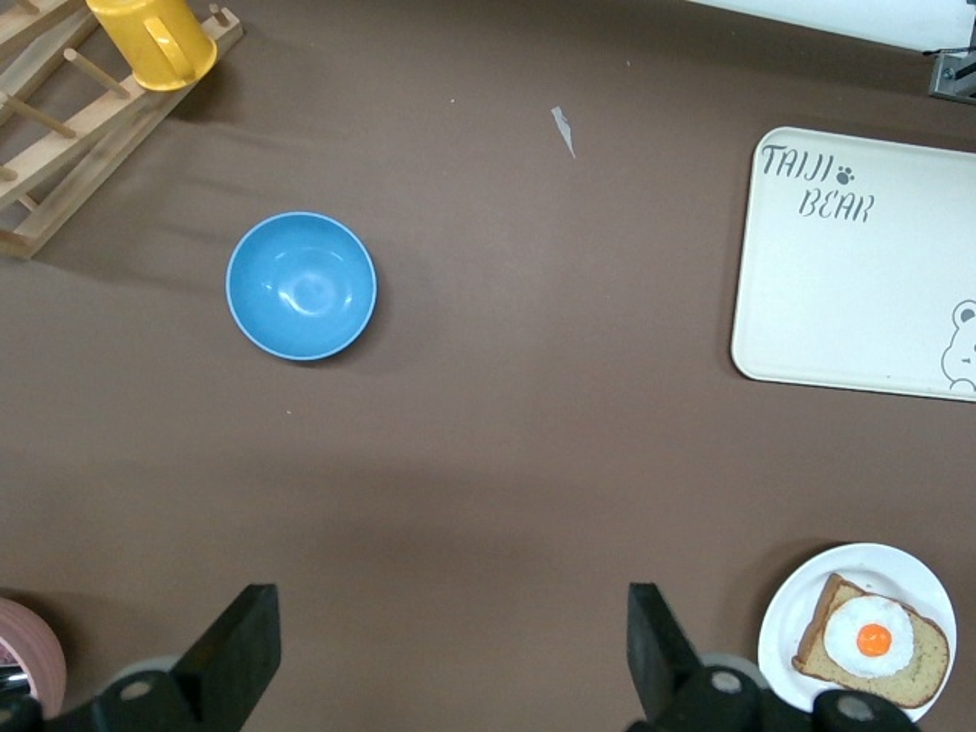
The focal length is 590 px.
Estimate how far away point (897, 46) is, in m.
0.616
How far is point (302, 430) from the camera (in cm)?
59.3
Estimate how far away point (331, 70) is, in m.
0.574
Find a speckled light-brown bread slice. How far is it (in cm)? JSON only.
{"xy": [909, 687], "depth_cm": 61.8}
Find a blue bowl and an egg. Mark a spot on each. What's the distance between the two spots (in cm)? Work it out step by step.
Blue bowl: pixel (299, 270), depth ≈ 56.8 cm
Egg: pixel (870, 636), depth ≈ 61.3 cm
Gap in the image plane ≈ 69.1 cm
Depth gap = 61.3 - 56.8 = 4.5 cm
Distance = √(gap in the image plane² + depth gap²) = √(69.1² + 4.5²) = 69.2 cm
